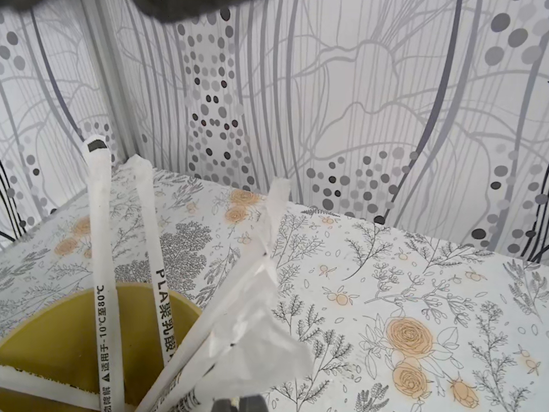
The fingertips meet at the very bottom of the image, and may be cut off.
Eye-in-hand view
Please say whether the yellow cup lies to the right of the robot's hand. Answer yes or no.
no
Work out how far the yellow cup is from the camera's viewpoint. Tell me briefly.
Estimated at 17.2 cm.
